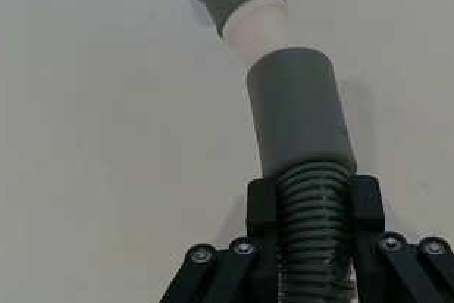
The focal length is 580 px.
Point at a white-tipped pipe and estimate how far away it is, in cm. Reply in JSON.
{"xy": [256, 33], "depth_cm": 17.9}
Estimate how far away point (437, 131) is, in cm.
26.6
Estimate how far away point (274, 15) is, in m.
0.179
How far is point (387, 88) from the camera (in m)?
0.272
